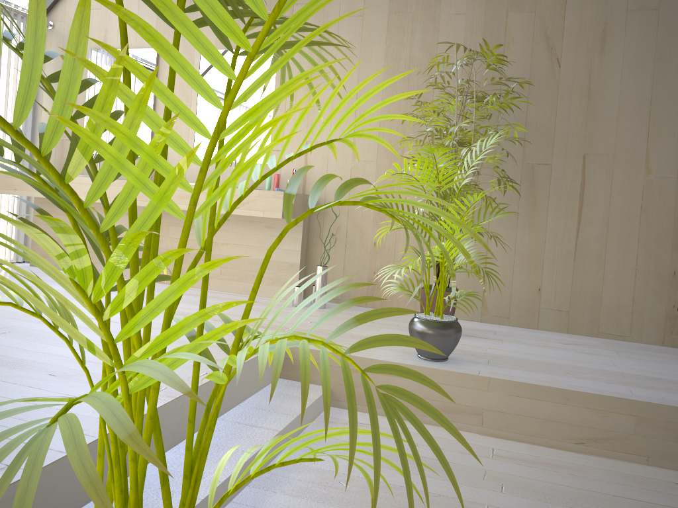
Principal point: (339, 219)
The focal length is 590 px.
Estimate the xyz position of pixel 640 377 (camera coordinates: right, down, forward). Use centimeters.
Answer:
(146, 77, 283)

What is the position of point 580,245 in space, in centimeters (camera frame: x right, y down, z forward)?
(155, 17, 377)

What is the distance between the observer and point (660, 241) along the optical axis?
363cm

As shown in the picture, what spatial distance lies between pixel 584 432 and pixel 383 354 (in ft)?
3.11

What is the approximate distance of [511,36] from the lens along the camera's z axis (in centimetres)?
390

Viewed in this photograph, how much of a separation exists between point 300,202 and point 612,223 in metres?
2.05

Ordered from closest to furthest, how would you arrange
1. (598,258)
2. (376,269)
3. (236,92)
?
1. (236,92)
2. (598,258)
3. (376,269)

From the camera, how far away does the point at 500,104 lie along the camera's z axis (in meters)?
3.32

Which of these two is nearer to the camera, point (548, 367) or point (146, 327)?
point (146, 327)

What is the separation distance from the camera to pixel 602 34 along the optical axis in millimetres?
3734

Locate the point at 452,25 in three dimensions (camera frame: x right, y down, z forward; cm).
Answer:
(78, -133, 401)

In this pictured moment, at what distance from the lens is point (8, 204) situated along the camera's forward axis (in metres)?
4.73

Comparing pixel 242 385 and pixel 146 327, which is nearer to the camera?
pixel 146 327

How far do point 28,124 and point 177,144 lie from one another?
499 centimetres

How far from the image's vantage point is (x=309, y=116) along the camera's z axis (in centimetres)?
432

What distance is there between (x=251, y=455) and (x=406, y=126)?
2.66 m

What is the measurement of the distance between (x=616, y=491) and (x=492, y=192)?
6.95ft

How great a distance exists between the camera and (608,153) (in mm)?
3722

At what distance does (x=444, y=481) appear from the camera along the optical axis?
215 centimetres

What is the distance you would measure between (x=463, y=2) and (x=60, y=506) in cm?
367

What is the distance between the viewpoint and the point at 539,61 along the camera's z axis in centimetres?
385

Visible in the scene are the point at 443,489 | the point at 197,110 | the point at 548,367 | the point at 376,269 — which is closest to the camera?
the point at 443,489

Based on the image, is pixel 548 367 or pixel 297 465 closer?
pixel 297 465
